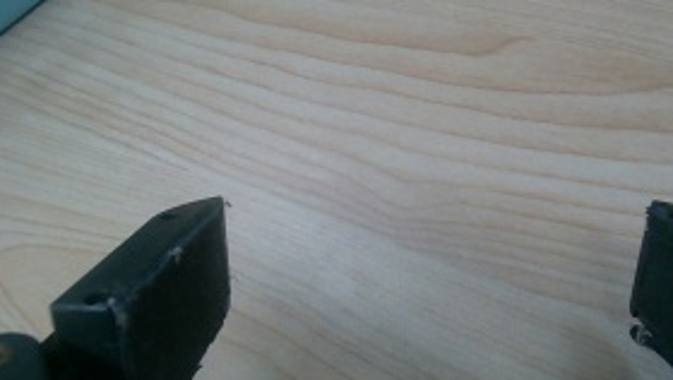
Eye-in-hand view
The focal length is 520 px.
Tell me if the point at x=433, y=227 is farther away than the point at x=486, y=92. no
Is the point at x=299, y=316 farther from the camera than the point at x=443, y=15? no
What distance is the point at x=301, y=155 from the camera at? 6.0 inches
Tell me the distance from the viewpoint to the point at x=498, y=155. 5.5 inches
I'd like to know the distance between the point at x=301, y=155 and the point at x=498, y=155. 2.2 inches
